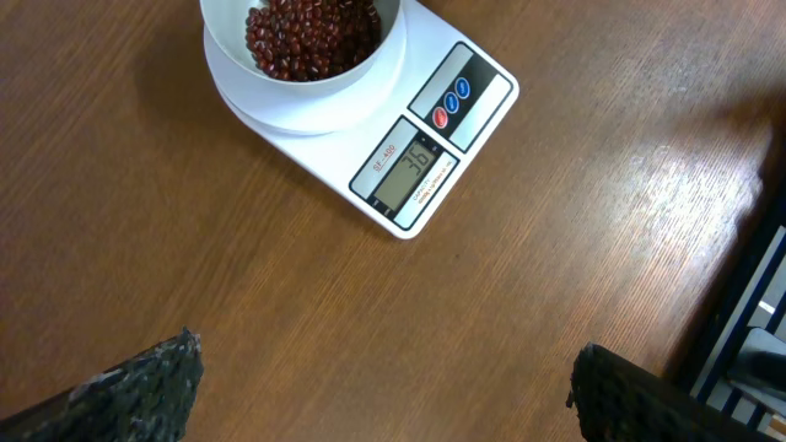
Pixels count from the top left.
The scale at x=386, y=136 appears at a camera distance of 29.2 cm.
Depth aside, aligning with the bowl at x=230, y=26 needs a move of 10.6 cm to the left and 7.3 cm up.
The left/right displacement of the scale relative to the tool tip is 0.5 cm to the left.
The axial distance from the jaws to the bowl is 21.5 cm.
